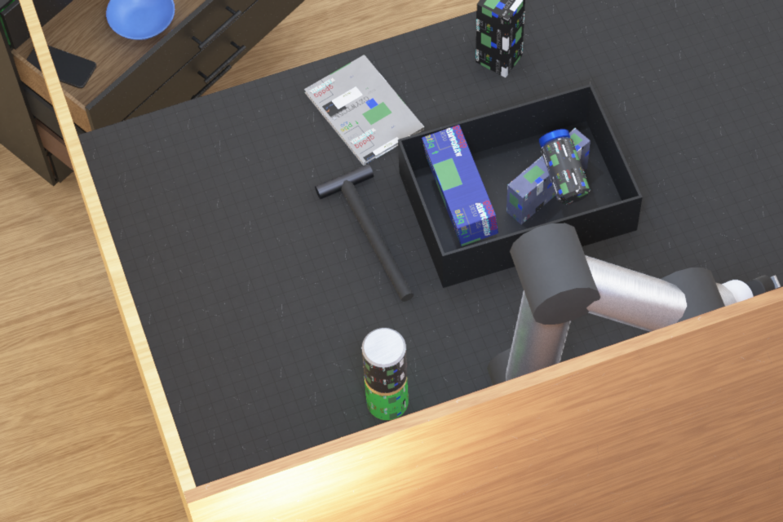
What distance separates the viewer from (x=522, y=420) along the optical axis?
295.7cm

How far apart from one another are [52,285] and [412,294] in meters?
1.190

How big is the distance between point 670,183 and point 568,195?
0.853 feet

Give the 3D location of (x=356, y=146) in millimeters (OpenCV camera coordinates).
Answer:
(-66, -218, 3748)

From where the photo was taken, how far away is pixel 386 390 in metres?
3.371

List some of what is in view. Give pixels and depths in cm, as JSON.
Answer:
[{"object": "can", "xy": [384, 360], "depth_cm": 329.4}, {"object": "book", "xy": [364, 109], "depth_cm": 378.8}]

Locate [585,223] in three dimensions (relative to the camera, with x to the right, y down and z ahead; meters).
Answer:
(0.351, -0.069, 3.566)

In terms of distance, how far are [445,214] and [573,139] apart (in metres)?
0.276

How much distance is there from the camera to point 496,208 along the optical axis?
3.683 metres

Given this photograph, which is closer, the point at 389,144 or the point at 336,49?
the point at 389,144

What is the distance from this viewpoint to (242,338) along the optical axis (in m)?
3.568

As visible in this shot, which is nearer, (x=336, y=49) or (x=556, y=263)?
(x=556, y=263)

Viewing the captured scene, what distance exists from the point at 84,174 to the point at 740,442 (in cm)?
119.9

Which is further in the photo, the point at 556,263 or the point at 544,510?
the point at 544,510

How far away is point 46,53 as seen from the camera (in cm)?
329.4

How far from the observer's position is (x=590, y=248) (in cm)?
363.9

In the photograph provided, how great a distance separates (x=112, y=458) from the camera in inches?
167.16

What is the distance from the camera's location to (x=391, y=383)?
335.1 centimetres
